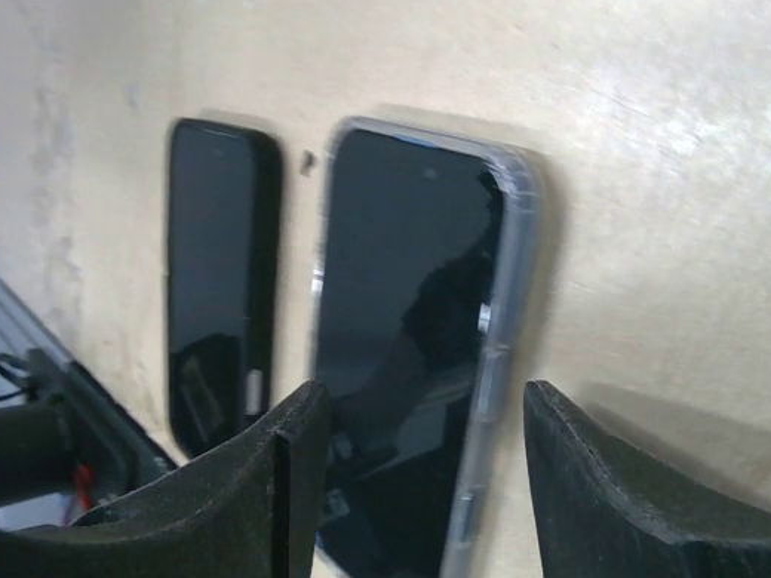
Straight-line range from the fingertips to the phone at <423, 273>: 36 millimeters.
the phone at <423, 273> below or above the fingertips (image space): Above.
